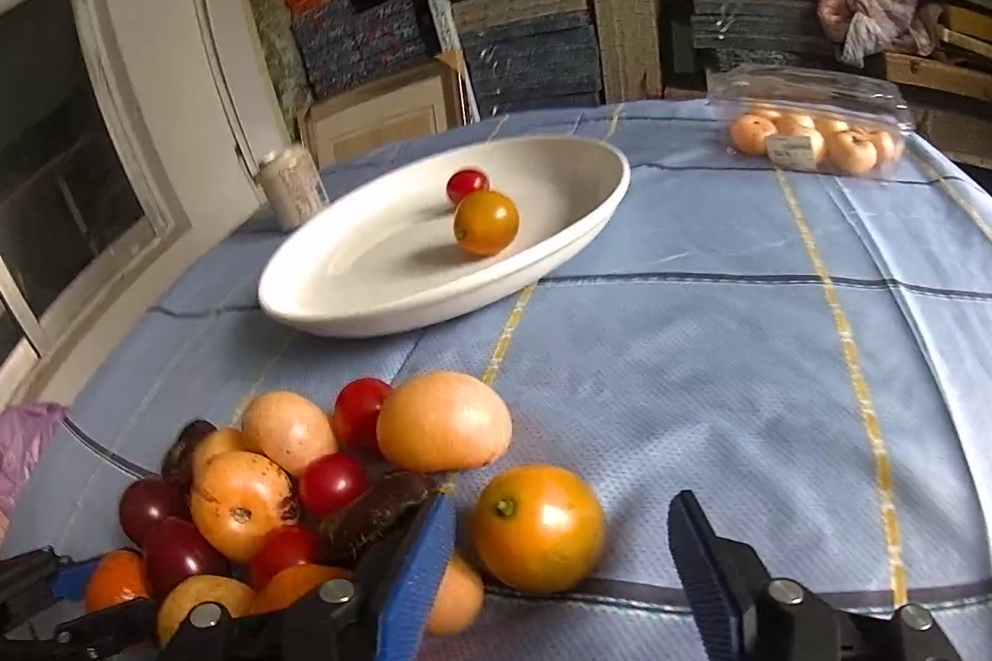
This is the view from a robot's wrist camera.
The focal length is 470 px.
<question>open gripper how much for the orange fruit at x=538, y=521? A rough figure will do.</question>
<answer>About 36 millimetres</answer>
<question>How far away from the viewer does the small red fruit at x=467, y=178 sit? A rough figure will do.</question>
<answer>About 315 millimetres</answer>
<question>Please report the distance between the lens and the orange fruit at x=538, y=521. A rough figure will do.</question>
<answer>About 118 millimetres</answer>
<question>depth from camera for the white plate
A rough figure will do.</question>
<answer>About 303 millimetres</answer>
